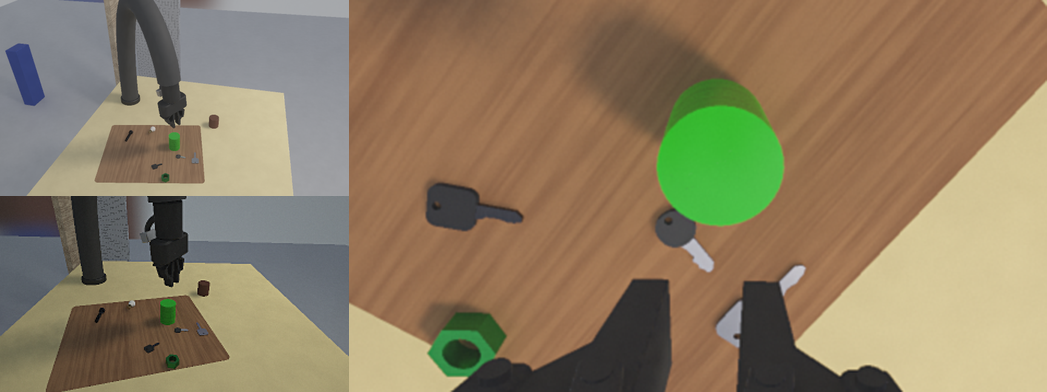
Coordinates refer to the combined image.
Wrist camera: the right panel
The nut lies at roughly 231 mm from the camera.
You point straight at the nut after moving 130 mm left and 91 mm down.
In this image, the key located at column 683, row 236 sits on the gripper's left.
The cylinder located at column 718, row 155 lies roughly 66 mm from the fingertips.
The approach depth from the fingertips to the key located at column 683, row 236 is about 115 mm.
